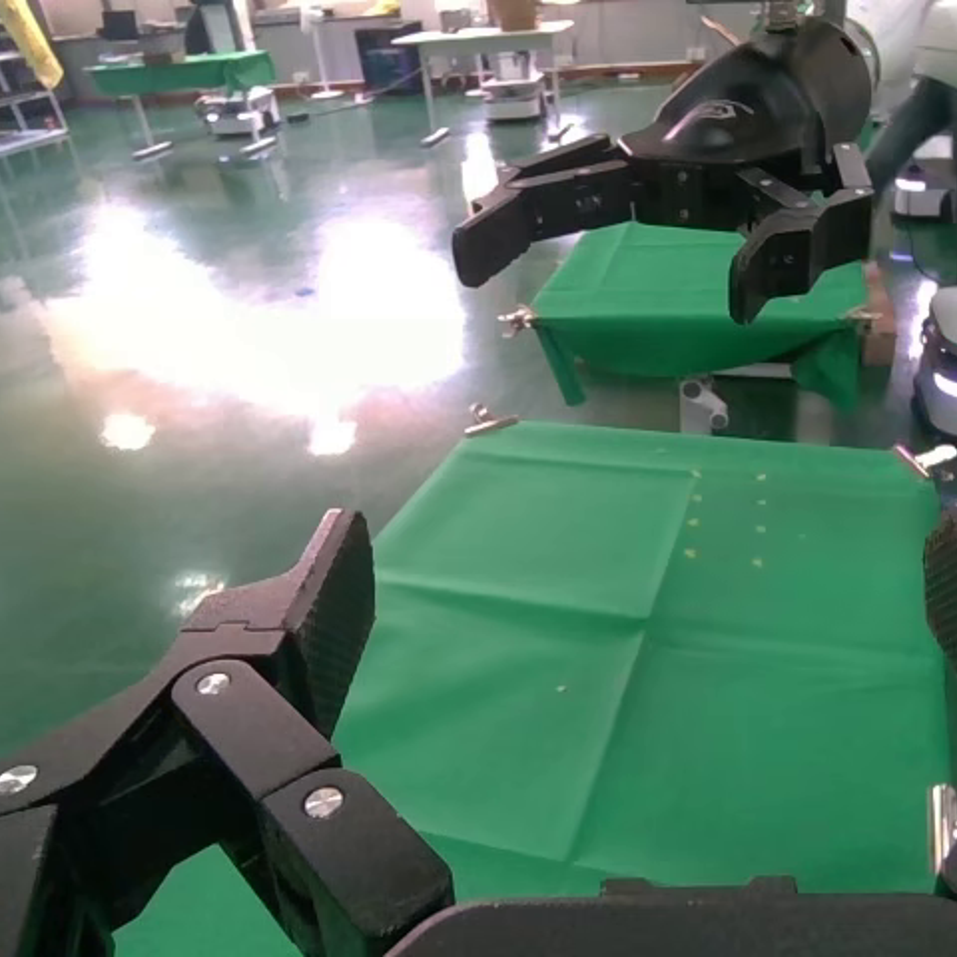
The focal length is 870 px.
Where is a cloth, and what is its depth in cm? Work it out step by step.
Location: (635, 318)
Opposite edges: (537, 313), (846, 317)
Apparent size = √((846 − 537)² + (317 − 313)²) = 309 px
Actual size ≈ 49.0 cm
Depth = focal length × actual size ÷ apparent size = 870 × 49.0 ÷ 309 = 138.0 cm
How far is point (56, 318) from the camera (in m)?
2.968
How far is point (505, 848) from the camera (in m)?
0.600
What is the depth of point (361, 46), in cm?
567.9
